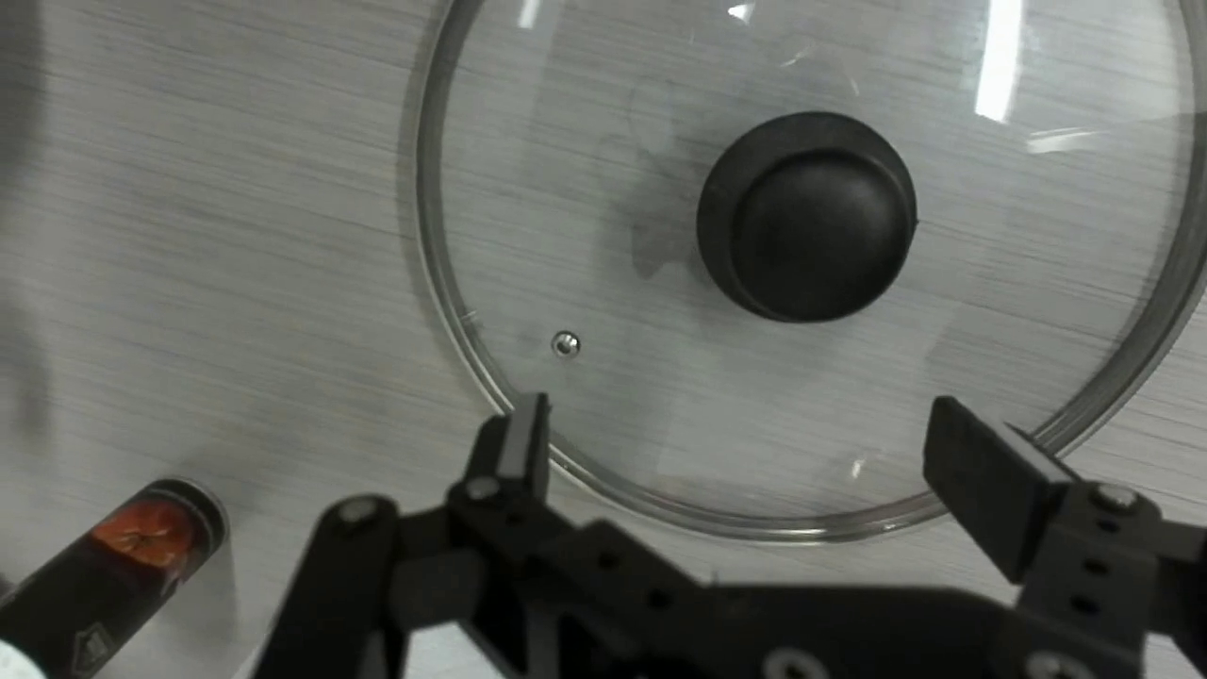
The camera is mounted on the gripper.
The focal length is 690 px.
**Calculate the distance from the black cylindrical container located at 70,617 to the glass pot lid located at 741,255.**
251 millimetres

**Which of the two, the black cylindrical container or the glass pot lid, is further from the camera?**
The black cylindrical container

